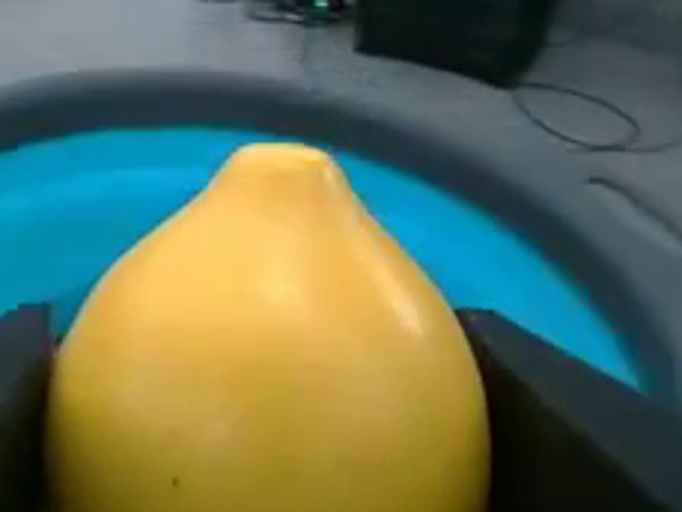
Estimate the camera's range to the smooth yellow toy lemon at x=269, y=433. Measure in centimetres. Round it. Approximately 8 cm
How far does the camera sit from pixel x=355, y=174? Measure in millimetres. Approximately 283 mm
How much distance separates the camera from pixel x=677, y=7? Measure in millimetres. Approximately 3395 mm
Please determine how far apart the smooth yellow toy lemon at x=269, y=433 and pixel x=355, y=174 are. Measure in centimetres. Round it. Approximately 21 cm
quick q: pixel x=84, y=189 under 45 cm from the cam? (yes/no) Yes
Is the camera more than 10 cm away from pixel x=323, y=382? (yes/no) No
